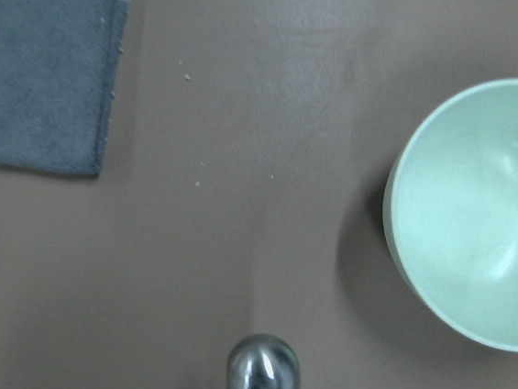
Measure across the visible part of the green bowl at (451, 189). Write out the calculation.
Actual span ≈ 11.2 cm
Opposite edges: (450, 99), (450, 326)
Apparent span = 326 − 99 = 227 px
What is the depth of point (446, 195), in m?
0.260
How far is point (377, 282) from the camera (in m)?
0.263
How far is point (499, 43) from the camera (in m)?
0.274
